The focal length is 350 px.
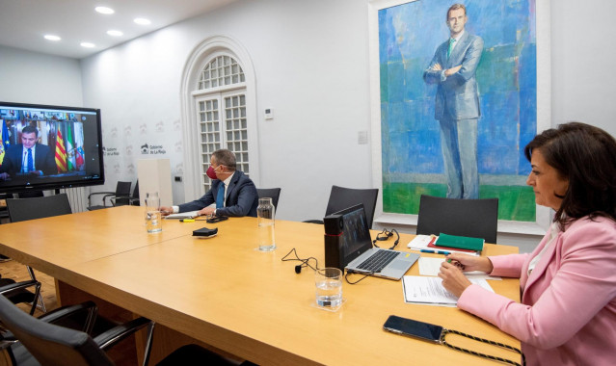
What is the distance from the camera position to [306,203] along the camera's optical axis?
4395 mm

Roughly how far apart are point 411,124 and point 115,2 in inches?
161

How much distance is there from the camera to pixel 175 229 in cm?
243

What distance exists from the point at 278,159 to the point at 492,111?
2.53m

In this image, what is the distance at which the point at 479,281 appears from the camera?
4.33ft

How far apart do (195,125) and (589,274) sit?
17.7ft

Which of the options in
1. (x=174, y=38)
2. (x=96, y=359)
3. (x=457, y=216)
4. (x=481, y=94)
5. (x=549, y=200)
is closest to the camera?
(x=96, y=359)

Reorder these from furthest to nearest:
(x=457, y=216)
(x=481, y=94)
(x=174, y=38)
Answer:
(x=174, y=38), (x=481, y=94), (x=457, y=216)

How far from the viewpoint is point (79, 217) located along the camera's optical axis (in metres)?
3.17

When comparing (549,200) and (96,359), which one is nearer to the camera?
(96,359)

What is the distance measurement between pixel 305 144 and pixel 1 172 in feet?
13.2

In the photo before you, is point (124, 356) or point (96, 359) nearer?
point (96, 359)

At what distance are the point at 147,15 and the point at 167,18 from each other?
26 cm

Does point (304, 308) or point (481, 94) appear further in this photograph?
point (481, 94)

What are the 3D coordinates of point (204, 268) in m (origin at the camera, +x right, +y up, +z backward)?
(-0.47, -0.39, -1.58)

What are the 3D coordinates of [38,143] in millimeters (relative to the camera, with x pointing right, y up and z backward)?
(-3795, 549, -4879)

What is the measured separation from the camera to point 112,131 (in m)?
6.70

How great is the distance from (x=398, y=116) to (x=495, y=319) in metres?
2.84

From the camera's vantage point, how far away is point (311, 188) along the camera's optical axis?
4.32 meters

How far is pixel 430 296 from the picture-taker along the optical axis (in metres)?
1.19

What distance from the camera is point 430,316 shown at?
107cm

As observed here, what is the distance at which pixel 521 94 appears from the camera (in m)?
2.99

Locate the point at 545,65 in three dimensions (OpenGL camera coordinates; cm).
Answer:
(198, 98, -289)
